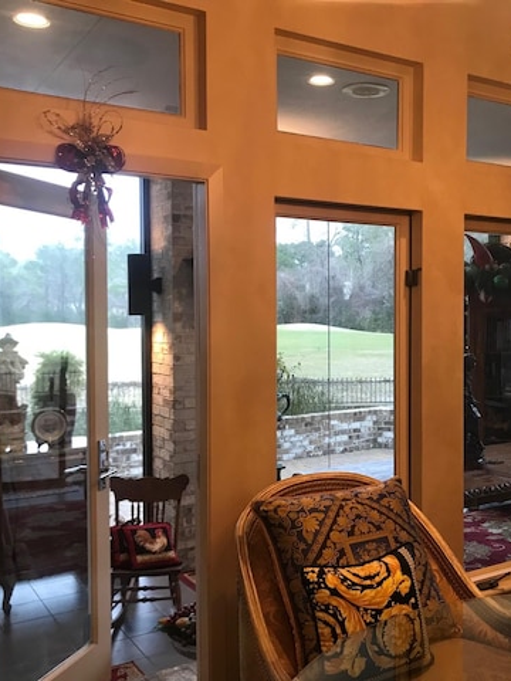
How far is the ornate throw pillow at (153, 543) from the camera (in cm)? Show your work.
Endpoints: (119, 560), (180, 560)
Physical span ≈ 32.1 cm
Span in the image = 180 - 119 = 61 px
Focal length ≈ 740 px
Depth = focal length * physical span / span in the image = 740 * 32.1 / 61 = 389.4 cm
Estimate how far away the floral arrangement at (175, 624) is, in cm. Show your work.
Endpoints: (190, 603), (190, 647)
Physical span ≈ 22.5 cm
Span in the image = 647 - 603 = 44 px
Depth = focal length * physical span / span in the image = 740 * 22.5 / 44 = 378.4 cm
